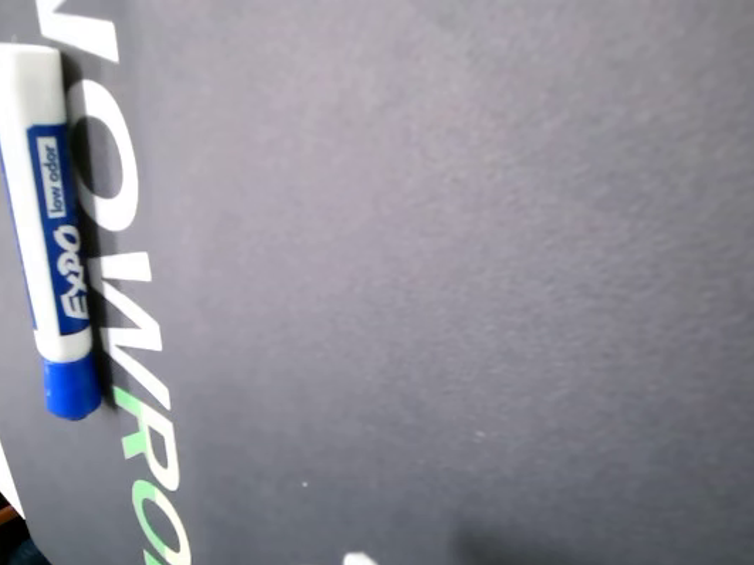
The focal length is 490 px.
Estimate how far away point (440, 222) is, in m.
0.077
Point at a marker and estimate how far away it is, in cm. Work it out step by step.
Pixel: (47, 234)
Endpoints: (17, 42), (80, 419)
Size in pixels = sqrt((80 - 17)^2 + (419 - 42)^2) = 382 px
Real size: about 11.7 cm
Distance = focal length * real size / size in pixels = 490 * 11.7 / 382 = 15.0 cm
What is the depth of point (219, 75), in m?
0.097
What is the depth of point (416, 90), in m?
0.072
